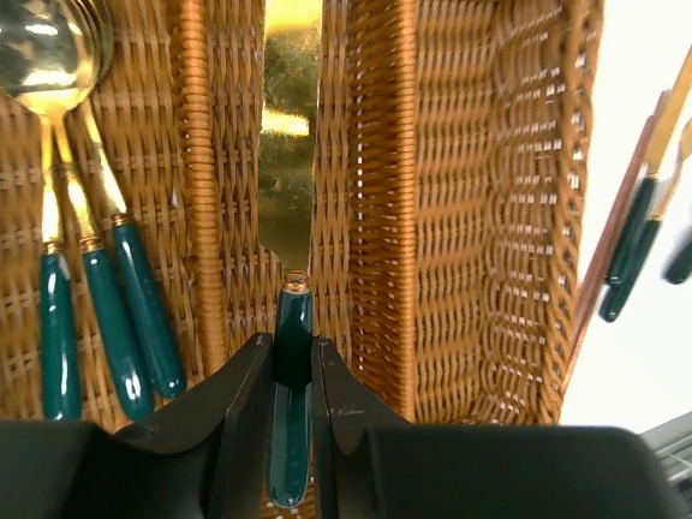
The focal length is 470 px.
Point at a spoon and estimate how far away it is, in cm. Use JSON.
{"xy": [34, 47], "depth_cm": 16.3}
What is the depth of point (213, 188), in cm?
16.8
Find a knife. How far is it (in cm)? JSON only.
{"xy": [292, 23], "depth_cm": 10.7}
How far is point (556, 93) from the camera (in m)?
0.229
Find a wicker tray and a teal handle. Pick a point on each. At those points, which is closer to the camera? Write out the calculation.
Wicker tray: at (445, 249), depth ≈ 27.5 cm
Teal handle: at (143, 294), depth ≈ 20.6 cm
Comparison: 20.6 < 27.5
Answer: teal handle
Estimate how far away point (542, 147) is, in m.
0.242
